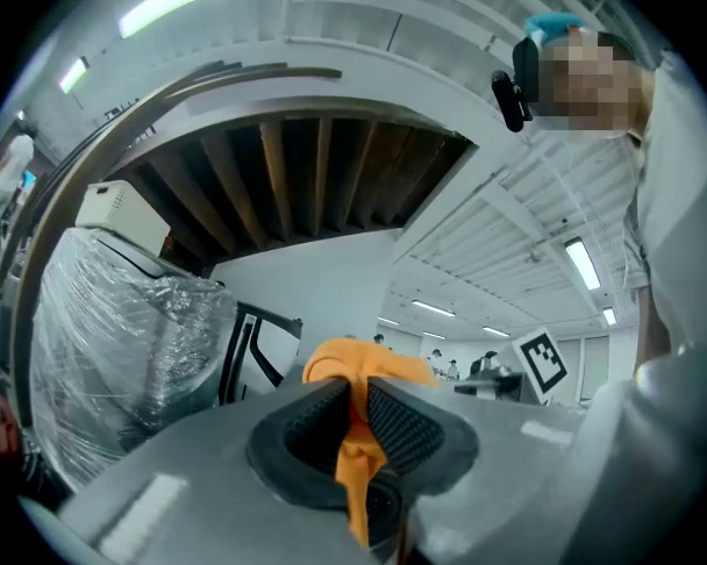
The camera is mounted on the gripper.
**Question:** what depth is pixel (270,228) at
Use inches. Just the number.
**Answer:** 56.5

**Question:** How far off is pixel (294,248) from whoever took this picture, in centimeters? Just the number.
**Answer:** 165.3

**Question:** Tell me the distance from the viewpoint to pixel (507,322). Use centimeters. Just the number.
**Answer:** 357.1

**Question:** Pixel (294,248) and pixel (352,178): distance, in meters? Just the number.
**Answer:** 0.869

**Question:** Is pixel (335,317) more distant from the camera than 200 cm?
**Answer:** Nope.

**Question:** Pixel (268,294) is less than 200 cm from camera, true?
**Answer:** Yep.

